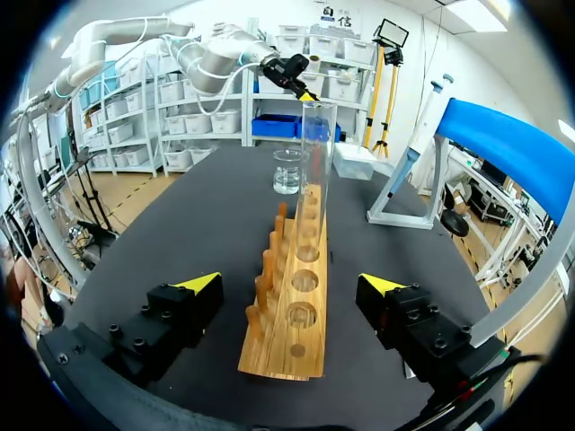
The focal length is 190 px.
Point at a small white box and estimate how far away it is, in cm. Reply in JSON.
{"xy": [226, 120], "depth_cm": 167.9}
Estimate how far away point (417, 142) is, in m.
0.22
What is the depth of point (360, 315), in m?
0.19
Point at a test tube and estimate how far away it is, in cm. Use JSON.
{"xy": [318, 123], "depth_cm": 9.8}
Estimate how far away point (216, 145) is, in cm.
215.9
